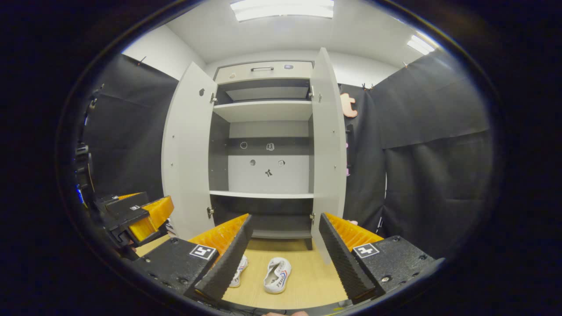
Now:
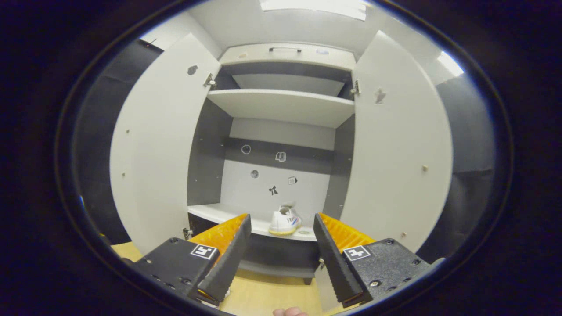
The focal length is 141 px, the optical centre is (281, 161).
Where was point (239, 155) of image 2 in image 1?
[239, 150]
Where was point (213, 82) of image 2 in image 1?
[215, 99]
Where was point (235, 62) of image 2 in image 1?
[227, 82]
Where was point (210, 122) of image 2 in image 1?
[215, 128]
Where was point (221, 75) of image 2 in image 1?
[218, 92]
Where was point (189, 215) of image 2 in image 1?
[211, 196]
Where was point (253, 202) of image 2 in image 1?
[254, 184]
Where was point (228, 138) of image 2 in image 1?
[228, 138]
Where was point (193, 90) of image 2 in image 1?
[204, 106]
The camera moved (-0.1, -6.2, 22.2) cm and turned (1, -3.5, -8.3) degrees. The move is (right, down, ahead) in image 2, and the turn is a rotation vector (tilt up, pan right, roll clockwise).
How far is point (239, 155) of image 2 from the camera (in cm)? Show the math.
Same point in image 1: (239, 150)
Lens distortion: small
Without the rotation = (239, 150) rotated by (-1, 3.5, 8.3) degrees = (250, 147)
Shift in x = 250 - 239 = 11 px
Pixels from centre = 250 - 281 = -31 px
Depth = (focal length * move right - pixels from centre * move ahead) / shift = (141 * (-0.1) - (-31) * 22.2) / 11 = (-14.1 - (-688.2)) / 11 = 674.1 / 11 = 61.3 cm
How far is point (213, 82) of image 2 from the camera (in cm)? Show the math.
Same point in image 1: (215, 99)
Lens distortion: too large to triangulate
Estimated depth ~ 38.2 cm
